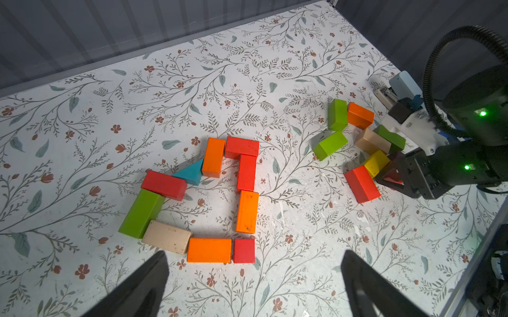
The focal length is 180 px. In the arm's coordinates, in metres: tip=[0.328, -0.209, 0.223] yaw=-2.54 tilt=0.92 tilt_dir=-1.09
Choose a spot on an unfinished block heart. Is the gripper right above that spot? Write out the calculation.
Unfinished block heart: at (246, 211)
Going straight down, the gripper lands at: (235, 252)
Gap right in the image: about 0.016 m
Gap up in the image: about 0.053 m
Image right, in the arm's axes = (cos(yaw), sin(yaw)) = (cos(-2.54), sin(-2.54)) = (-0.824, -0.566)
Image up, in the arm's axes = (-sin(yaw), cos(yaw)) = (0.566, -0.824)
Move = gap right * image right + gap up * image up = 0.016 * (-0.824, -0.566) + 0.053 * (0.566, -0.824) = (0.017, -0.053) m
Target = tip + move = (0.328, -0.209) + (0.017, -0.053) = (0.345, -0.262) m
Distance to move = sqrt(0.017^2 + (-0.053)^2) = 0.056 m
Lined up (within 0.02 m)? 0.056 >= 0.02, so no
